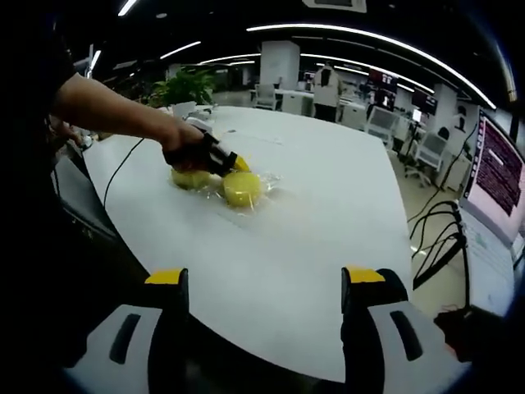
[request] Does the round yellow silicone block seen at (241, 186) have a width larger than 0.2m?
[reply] No
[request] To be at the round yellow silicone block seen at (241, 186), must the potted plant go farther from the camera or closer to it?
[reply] Closer
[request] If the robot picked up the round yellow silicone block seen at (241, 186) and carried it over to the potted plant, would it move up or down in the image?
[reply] Up
